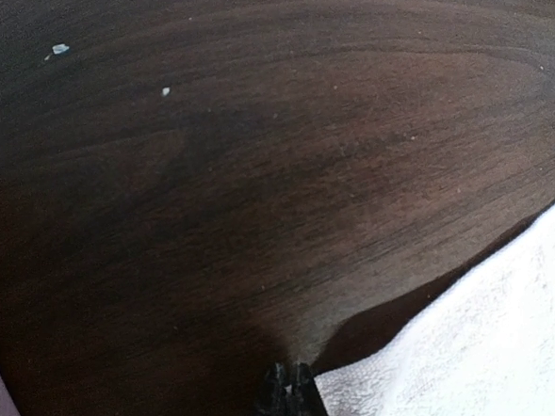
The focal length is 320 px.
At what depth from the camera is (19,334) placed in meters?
0.084

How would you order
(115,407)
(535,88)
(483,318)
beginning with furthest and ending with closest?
(535,88)
(483,318)
(115,407)

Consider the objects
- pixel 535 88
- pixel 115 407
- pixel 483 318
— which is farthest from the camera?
pixel 535 88

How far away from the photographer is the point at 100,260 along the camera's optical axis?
3.66 inches

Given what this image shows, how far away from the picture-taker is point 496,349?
0.108 metres

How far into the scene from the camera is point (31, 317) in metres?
0.086

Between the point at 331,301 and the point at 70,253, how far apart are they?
9.1 cm

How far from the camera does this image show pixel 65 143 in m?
0.095

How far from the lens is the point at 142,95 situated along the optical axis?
3.97 inches

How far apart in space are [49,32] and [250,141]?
0.104m

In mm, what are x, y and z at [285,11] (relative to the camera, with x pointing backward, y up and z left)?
(-112, 80, -3)

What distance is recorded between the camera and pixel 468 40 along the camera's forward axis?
0.126 m

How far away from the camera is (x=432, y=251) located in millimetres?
110

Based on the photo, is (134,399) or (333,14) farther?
(333,14)

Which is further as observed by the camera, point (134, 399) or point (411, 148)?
point (411, 148)

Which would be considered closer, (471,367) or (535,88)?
(471,367)

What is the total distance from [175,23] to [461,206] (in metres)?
0.135

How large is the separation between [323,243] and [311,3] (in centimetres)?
9.9

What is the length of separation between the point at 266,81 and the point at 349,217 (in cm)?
5.6

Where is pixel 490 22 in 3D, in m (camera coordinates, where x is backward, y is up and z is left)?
(-0.132, 0.108, -0.121)

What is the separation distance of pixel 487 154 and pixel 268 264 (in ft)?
0.352

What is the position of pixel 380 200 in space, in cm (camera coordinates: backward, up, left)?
(-10.9, 0.3, -3.6)

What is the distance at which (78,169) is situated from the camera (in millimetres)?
95
